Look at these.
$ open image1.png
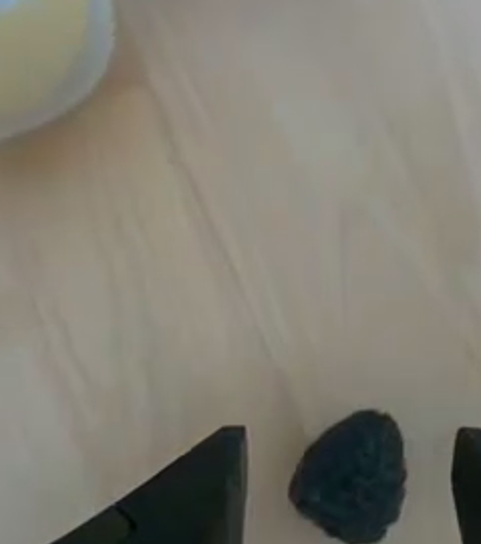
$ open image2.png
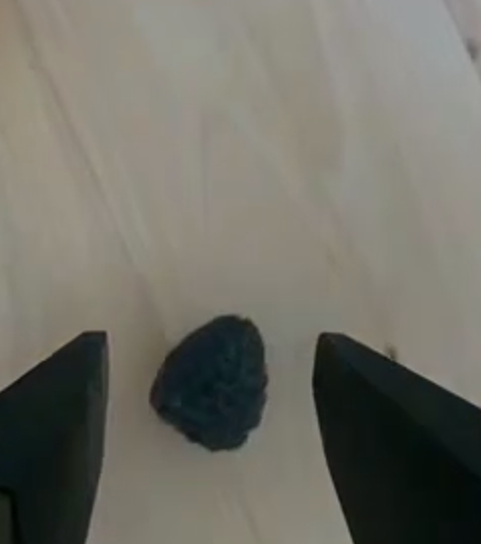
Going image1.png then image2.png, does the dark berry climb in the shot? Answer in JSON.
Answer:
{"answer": "yes"}
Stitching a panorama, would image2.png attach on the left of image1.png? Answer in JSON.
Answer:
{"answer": "no"}
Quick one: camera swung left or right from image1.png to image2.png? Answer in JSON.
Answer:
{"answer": "right"}
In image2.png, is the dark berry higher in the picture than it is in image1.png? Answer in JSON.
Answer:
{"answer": "yes"}
